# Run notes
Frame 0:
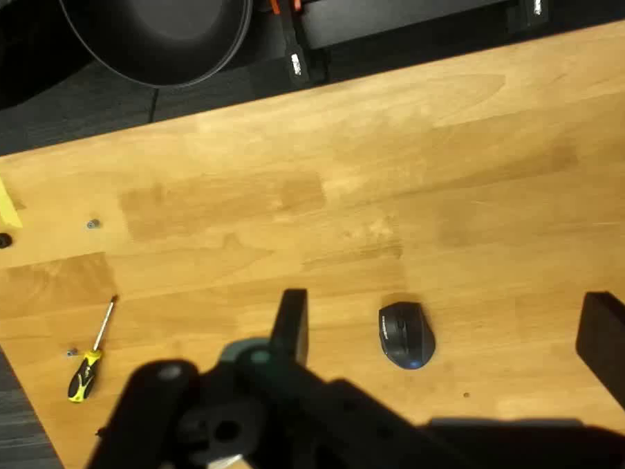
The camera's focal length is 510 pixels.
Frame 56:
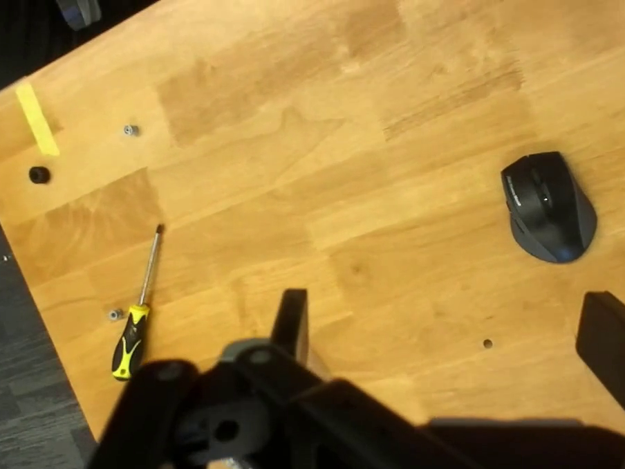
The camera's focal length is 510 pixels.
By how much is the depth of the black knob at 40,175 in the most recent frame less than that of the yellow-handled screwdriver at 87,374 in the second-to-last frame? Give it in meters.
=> 0.146 m
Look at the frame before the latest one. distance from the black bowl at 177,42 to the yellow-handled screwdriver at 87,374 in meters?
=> approx. 0.495 m
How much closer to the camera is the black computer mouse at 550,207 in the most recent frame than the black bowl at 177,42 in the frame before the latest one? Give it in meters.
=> 0.241 m
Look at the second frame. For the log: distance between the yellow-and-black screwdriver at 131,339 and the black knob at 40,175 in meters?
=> approx. 0.228 m
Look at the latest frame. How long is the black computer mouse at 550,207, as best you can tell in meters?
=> approx. 0.104 m
